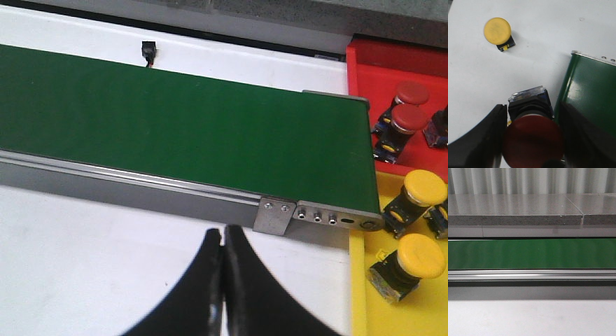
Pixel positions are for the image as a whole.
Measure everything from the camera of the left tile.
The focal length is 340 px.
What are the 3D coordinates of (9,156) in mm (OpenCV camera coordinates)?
(-203, -3, 333)

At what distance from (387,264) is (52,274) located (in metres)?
0.311

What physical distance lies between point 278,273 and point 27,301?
23.6 centimetres

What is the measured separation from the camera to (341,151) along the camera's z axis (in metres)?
0.353

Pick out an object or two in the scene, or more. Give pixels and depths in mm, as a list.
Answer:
- yellow tray (361,279): 319 mm
- red tray (364,63): 547 mm

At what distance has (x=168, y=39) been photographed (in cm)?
56.5

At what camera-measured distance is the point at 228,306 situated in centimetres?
9.4

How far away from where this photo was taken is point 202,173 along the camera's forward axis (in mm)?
327

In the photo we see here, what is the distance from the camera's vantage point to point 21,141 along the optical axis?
33.7 centimetres

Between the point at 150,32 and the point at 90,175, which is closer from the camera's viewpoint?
the point at 90,175

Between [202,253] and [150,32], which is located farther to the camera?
[150,32]

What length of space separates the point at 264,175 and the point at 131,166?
0.416ft

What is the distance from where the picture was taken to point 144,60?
1.738 feet

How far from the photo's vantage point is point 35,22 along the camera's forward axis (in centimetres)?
57.4

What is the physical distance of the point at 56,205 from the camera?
0.376m

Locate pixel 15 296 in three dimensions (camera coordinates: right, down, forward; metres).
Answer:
(-0.190, 0.125, 0.318)

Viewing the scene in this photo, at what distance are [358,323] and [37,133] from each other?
13.56 inches

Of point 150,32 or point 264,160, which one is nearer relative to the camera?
point 264,160
